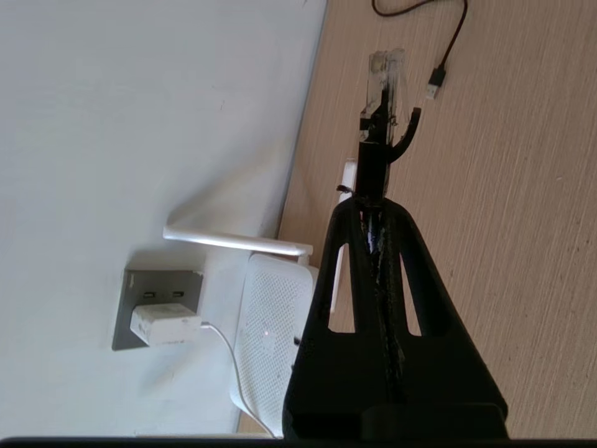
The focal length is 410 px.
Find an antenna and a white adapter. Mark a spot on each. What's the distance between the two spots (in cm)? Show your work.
Antenna: at (229, 241), depth: about 44.3 cm
White adapter: at (164, 324), depth: about 40.2 cm
Gap across the image: about 9.9 cm
Depth gap = 44.3 - 40.2 = 4.1 cm
Distance = sqrt(gap across the image^2 + depth gap^2) = sqrt(9.9^2 + 4.1^2) = 10.7 cm
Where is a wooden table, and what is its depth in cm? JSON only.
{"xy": [559, 249], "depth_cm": 32.3}
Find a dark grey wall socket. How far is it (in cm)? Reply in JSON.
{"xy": [123, 310], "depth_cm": 41.2}
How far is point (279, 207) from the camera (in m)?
0.529
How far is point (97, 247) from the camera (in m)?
0.391
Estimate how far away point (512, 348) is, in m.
0.341
